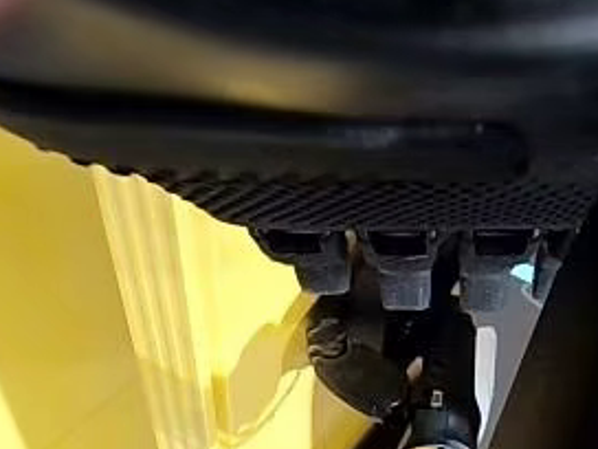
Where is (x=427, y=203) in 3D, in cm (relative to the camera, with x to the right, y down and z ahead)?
(1.8, -0.3, 9.7)

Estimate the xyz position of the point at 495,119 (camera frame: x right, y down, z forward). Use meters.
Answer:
(0.019, -0.010, 0.064)

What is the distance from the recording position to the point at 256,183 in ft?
0.305

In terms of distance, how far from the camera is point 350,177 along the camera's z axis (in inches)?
3.21

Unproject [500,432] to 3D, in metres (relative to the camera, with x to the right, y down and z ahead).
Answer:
(0.022, 0.023, 0.071)

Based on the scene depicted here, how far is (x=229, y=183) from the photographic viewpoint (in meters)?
0.094

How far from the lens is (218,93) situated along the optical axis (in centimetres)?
6.8

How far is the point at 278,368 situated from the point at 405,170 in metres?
0.441

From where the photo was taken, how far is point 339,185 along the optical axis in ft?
0.298

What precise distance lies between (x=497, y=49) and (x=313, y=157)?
2.6 centimetres

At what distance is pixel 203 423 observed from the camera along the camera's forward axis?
46.0cm

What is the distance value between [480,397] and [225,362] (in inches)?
6.66

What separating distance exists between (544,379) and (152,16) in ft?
0.155

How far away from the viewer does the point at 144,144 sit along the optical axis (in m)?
0.077

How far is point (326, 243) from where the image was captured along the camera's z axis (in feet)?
0.432

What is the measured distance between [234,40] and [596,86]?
0.031 m

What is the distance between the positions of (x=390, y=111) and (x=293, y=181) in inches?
1.10

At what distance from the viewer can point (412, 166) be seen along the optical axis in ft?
0.248
